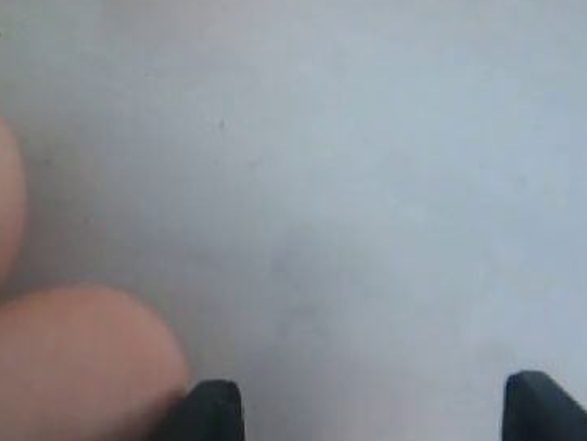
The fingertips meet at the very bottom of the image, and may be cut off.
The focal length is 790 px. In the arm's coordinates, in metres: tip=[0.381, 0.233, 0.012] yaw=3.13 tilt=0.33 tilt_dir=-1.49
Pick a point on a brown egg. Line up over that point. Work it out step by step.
Brown egg: pixel (39, 398)
Spot straight below the gripper: (371, 436)
Error right in the picture ~ -0.042 m
Error up in the picture ~ 0.011 m
Picture right, in the arm's axes = (cos(yaw), sin(yaw)) = (cos(3.13), sin(3.13)) = (-1.000, 0.012)
Picture up, in the arm's axes = (-sin(yaw), cos(yaw)) = (-0.012, -1.000)
Move = error right * picture right + error up * picture up = -0.042 * (-1.000, 0.012) + 0.011 * (-0.012, -1.000) = (0.042, -0.012) m
Goal = tip + move = (0.381, 0.233) + (0.042, -0.012) = (0.423, 0.221) m
Distance to move = sqrt(0.042**2 + (-0.012)**2) = 0.044 m
Lined up before moving (within 0.02 m)? 0.044 >= 0.02, so no
